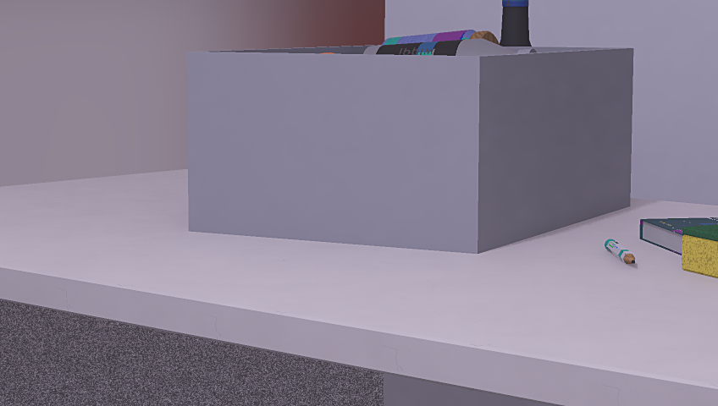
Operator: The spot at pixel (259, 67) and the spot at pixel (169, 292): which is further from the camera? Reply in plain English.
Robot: The spot at pixel (259, 67) is further.
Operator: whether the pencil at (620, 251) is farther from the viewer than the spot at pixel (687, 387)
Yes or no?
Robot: Yes.
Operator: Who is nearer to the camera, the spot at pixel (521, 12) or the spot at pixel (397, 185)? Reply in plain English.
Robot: Going with the spot at pixel (397, 185).
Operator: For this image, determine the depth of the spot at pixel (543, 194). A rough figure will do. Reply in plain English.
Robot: About 154 centimeters.
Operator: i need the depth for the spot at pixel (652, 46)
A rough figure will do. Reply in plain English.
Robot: Its depth is about 217 centimeters.
